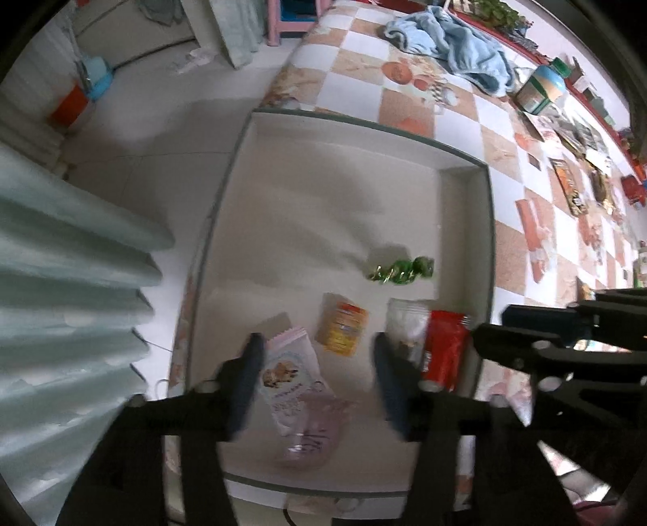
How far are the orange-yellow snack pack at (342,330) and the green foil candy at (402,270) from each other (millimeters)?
The real-world distance between the orange-yellow snack pack at (342,330) and the green foil candy at (402,270) is approximately 62 mm.

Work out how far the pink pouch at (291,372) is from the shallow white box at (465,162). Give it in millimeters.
The direct distance between the pink pouch at (291,372) and the shallow white box at (465,162) works out to 223 mm.

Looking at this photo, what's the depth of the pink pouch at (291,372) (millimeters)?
The pink pouch at (291,372) sits 159 mm from the camera.

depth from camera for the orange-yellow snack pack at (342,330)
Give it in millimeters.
The picture puts the orange-yellow snack pack at (342,330) at a depth of 181 mm.

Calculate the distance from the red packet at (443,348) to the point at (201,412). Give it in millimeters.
As the crow flies, the red packet at (443,348) to the point at (201,412) is 169 mm.

